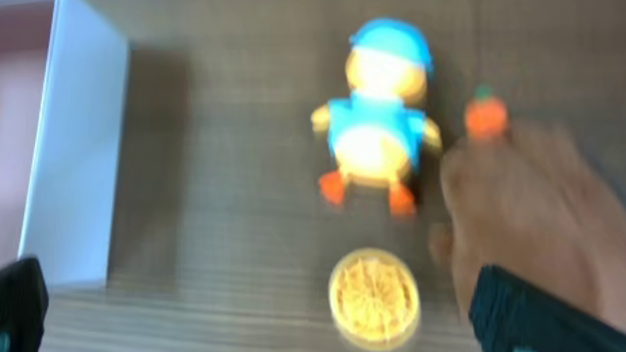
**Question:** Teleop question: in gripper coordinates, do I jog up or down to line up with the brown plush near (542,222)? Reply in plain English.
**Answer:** To aim directly at the brown plush near (542,222), the end effector must shift, in its own frame, down.

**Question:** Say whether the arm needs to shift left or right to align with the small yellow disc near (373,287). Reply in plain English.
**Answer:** The lateral correction needed for the small yellow disc near (373,287) is to the right.

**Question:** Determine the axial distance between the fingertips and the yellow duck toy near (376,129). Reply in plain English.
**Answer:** The fingertips would come level with the yellow duck toy near (376,129) after a forward move of 16.1cm.

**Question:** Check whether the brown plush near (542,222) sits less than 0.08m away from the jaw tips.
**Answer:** no

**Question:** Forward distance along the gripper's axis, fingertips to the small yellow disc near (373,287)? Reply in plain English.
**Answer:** The axial distance from the jaws to the small yellow disc near (373,287) is 12.1cm.

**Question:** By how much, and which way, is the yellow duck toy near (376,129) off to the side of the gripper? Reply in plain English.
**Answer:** To line the gripper up with the yellow duck toy near (376,129), it needs to move 6.4cm to the right.

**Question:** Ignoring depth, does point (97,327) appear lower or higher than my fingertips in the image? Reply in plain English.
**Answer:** In the image, point (97,327) appears lower than the fingertips.

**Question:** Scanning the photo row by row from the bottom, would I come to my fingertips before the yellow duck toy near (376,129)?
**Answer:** Yes.

